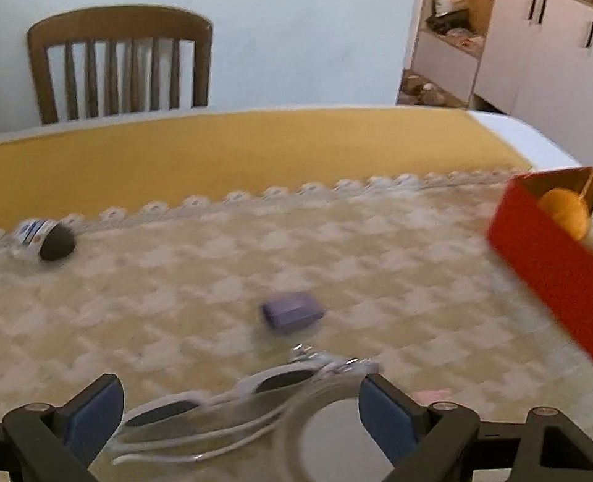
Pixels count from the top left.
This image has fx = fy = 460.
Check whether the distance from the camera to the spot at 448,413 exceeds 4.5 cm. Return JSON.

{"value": true}

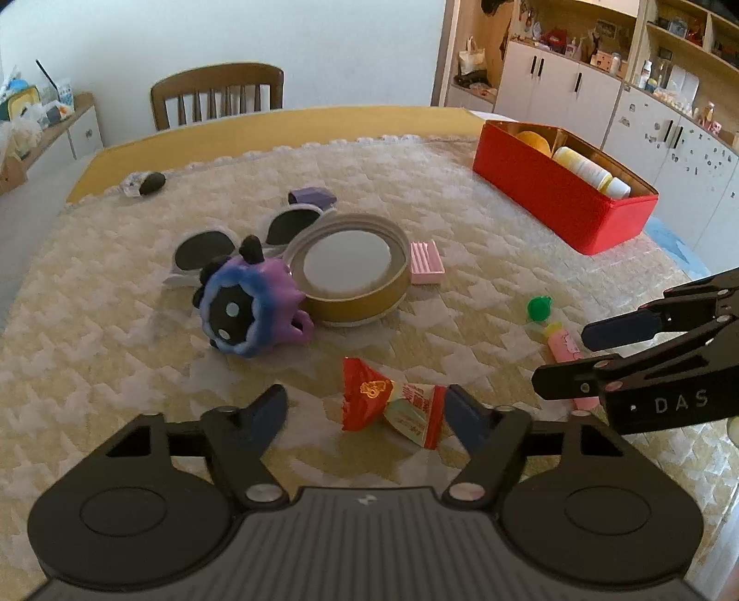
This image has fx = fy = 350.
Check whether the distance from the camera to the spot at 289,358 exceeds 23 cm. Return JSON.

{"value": false}

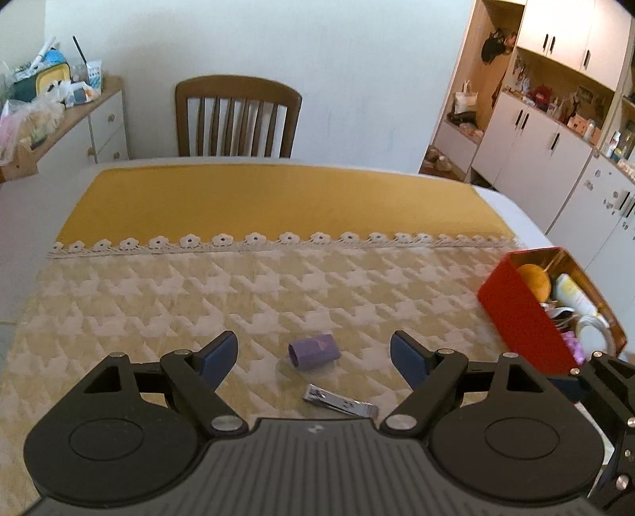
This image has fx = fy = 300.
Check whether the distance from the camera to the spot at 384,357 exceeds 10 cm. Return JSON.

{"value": true}

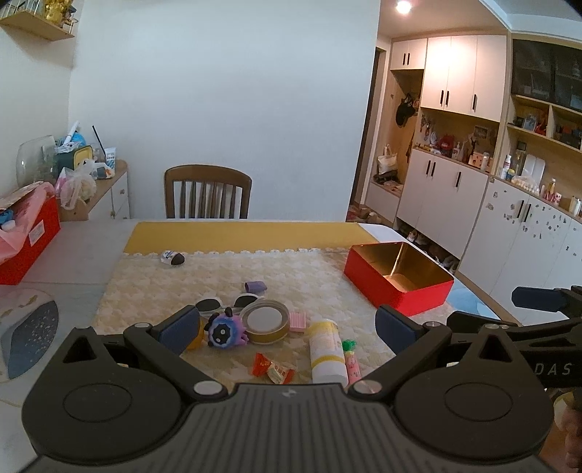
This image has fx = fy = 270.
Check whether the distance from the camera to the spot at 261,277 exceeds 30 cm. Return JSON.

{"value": true}

